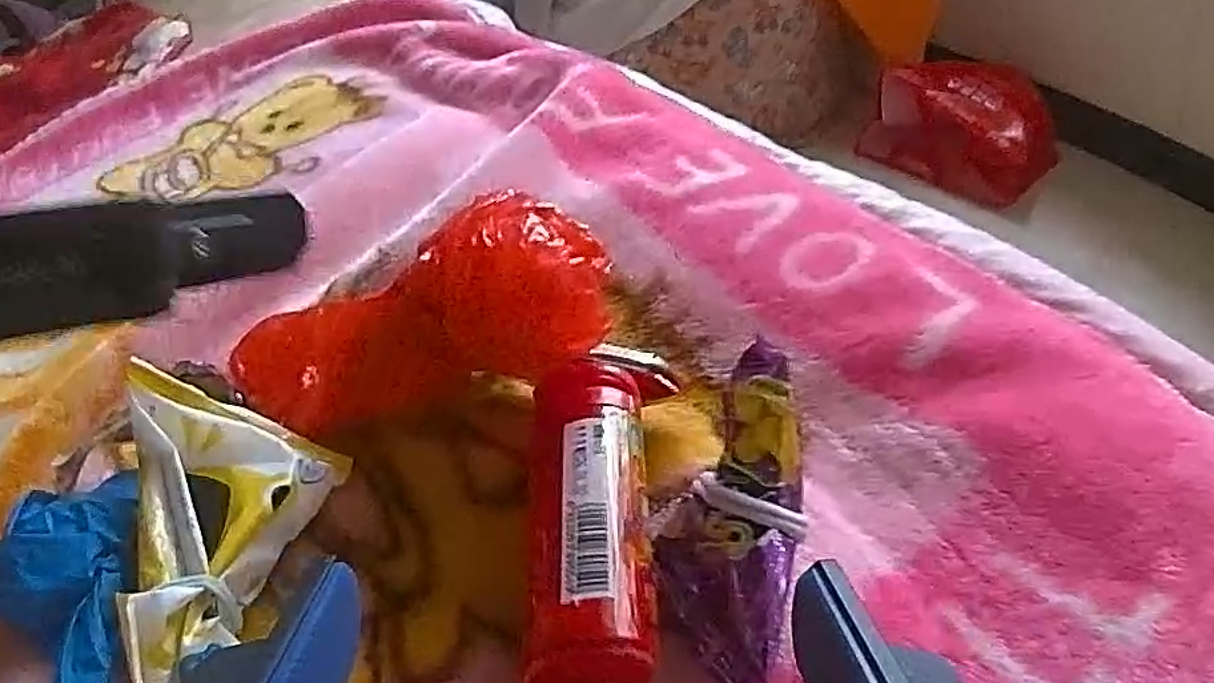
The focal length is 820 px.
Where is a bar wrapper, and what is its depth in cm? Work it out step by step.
Location: (727, 545)
Endpoints: (702, 665), (772, 346)
Size in the image = √((772 - 702)² + (665 - 346)²) = 327 px
Real size ≈ 8.0 cm
Distance = focal length × real size / size in the image = 820 × 8.0 / 327 = 20.1 cm
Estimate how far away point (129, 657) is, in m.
0.167
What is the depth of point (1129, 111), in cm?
116.8
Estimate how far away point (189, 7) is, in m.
1.091
